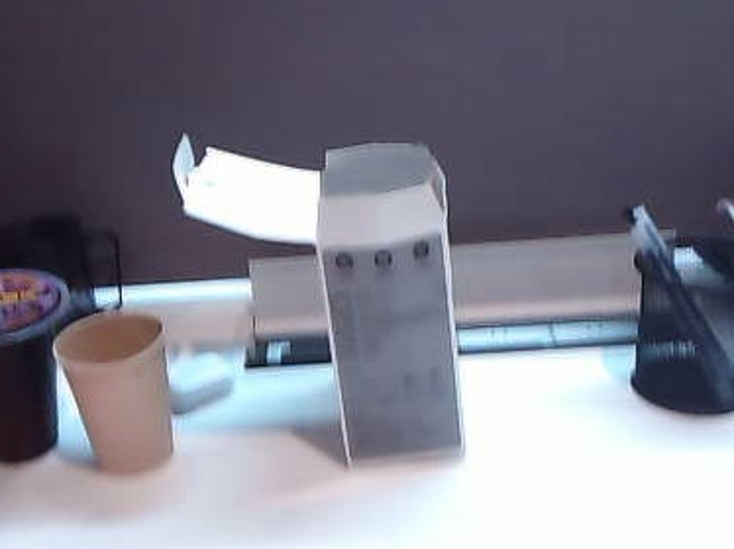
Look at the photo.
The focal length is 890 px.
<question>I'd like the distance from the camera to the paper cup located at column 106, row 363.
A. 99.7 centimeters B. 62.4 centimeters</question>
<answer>B. 62.4 centimeters</answer>
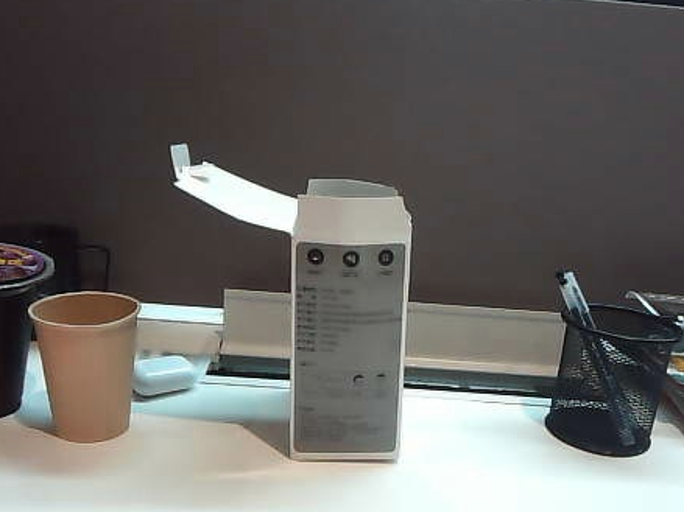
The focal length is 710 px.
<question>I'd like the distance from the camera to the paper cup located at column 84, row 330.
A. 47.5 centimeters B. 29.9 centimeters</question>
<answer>A. 47.5 centimeters</answer>
